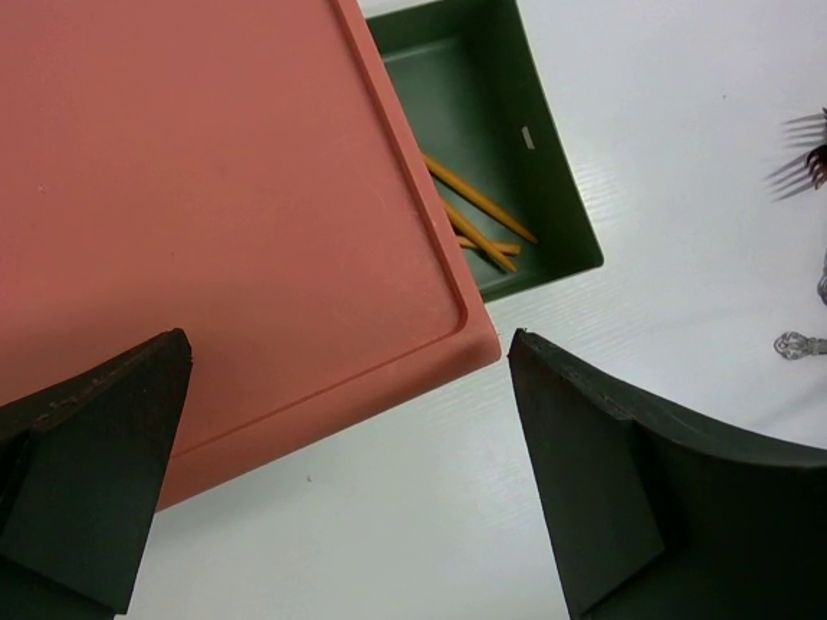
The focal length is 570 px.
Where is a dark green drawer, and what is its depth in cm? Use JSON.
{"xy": [482, 59], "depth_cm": 39.4}
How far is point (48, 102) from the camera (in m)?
0.154
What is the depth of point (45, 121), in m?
0.153
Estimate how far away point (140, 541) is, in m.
0.119
